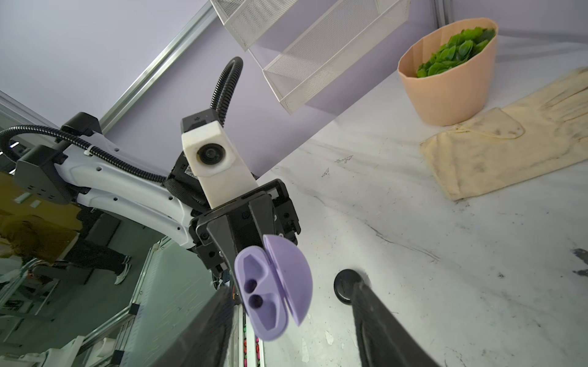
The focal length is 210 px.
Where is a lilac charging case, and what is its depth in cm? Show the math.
Position in the image: (274, 277)
Opposite edges: (241, 298), (310, 270)
Apparent size = sqrt((310 - 241)^2 + (298 - 270)^2) = 74 px
Physical size: about 4.3 cm
Depth = focal length * physical size / apparent size = 210 * 4.3 / 74 = 12.2 cm
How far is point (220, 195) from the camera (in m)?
0.203
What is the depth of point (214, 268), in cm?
20.6
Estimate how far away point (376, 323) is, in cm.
6.9
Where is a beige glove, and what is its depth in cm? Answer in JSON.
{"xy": [523, 140], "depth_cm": 30.5}
